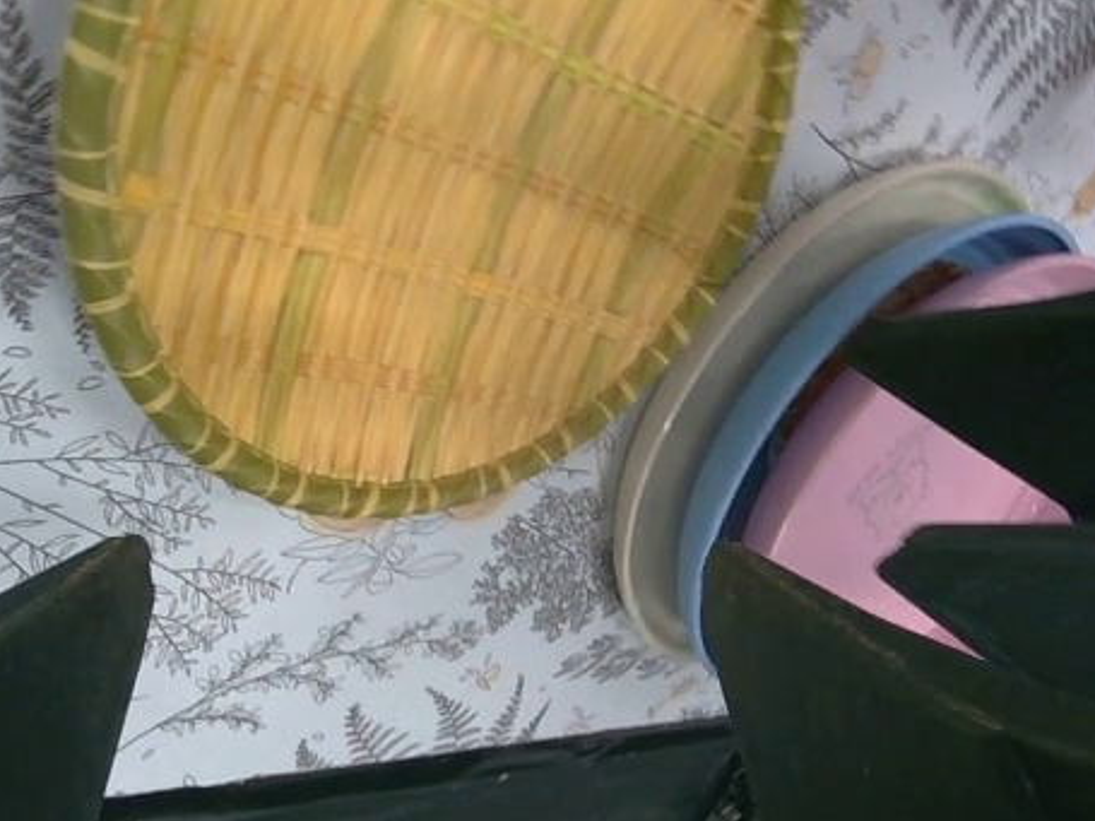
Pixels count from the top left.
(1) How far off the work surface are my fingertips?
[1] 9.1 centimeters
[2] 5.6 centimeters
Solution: 1
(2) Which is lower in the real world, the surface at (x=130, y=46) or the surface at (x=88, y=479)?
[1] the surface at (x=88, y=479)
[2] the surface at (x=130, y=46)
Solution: 1
